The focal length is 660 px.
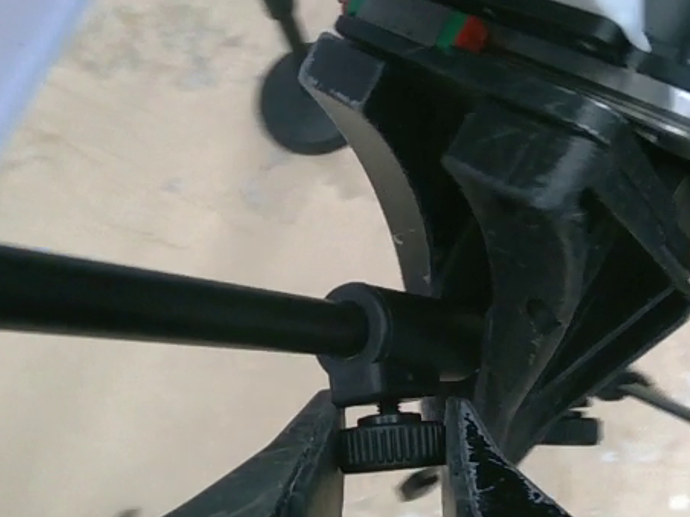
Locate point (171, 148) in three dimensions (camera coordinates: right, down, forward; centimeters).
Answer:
(-14.9, -9.5, 60.7)

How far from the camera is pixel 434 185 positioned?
0.133 meters

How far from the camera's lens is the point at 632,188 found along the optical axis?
100 mm

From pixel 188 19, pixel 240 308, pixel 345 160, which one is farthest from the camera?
pixel 188 19

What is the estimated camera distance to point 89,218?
59.6 cm

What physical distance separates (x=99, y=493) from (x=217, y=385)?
0.113 meters

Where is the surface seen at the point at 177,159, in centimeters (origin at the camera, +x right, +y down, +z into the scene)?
(-14.3, -8.5, 60.1)

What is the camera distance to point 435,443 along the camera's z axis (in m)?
0.114

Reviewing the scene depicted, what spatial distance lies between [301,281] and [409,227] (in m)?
0.386

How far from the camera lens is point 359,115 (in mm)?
118

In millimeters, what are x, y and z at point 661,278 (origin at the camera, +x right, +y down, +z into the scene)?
(72, 4, 141)

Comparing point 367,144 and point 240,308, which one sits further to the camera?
point 367,144

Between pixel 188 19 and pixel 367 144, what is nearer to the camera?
pixel 367 144

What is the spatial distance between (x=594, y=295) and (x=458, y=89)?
0.205 ft

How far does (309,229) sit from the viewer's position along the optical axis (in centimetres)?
54.4

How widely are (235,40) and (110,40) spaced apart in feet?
0.418

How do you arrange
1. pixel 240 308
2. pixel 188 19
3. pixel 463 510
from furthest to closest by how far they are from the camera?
pixel 188 19 → pixel 240 308 → pixel 463 510

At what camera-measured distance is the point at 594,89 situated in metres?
0.094

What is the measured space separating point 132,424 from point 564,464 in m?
0.320

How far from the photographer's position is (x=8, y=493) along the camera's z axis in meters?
0.511

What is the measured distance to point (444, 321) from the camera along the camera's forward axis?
13.4 centimetres

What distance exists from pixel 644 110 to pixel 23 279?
0.272ft

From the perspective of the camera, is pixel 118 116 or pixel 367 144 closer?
pixel 367 144
